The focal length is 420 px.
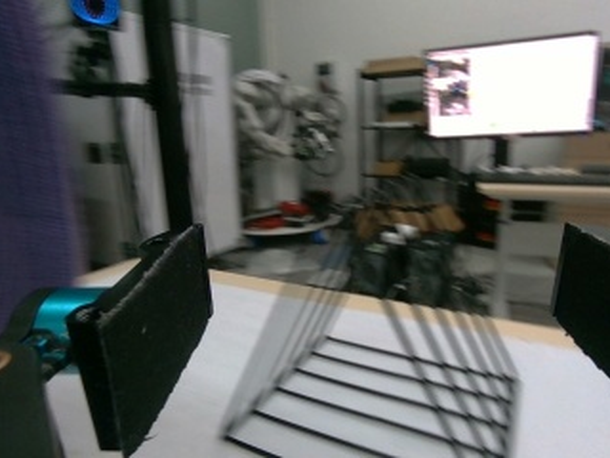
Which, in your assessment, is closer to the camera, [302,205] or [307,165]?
[302,205]

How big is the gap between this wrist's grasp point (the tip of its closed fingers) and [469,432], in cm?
25.4

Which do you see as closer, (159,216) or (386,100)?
(159,216)

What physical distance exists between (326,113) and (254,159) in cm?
72.2

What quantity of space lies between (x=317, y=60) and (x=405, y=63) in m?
0.871

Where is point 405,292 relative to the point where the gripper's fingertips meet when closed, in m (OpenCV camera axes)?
(0.415, 0.268, 1.646)

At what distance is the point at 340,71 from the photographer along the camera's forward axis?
3.373 metres

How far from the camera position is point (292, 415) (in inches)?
12.89

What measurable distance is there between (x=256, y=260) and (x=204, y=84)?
1119mm

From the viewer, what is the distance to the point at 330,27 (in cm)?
332.4

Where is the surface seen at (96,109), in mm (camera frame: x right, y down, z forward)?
(-925, -532, 1914)

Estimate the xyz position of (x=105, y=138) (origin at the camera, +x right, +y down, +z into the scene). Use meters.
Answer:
(-0.892, -0.409, 1.935)

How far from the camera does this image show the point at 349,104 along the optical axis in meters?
3.389

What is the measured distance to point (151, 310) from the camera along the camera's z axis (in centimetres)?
7.6

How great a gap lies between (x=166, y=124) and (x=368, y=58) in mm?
2265

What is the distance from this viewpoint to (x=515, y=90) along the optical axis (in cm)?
151.6

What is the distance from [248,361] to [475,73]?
1.550m

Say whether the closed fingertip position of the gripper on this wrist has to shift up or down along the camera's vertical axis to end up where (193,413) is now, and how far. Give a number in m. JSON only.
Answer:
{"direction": "down", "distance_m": 0.141}

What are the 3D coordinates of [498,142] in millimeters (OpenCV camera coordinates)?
(803, -360, 1656)

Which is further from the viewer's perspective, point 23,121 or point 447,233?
point 447,233

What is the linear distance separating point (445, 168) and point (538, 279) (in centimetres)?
106.6

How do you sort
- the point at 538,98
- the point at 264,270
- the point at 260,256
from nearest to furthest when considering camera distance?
1. the point at 538,98
2. the point at 264,270
3. the point at 260,256

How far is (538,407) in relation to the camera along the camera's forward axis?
313mm

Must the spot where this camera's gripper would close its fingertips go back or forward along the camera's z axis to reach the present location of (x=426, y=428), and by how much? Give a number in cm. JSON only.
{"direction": "forward", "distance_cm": 19.0}

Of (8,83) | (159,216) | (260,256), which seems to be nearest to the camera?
(8,83)

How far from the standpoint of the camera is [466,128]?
64.20 inches

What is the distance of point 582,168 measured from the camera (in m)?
1.579
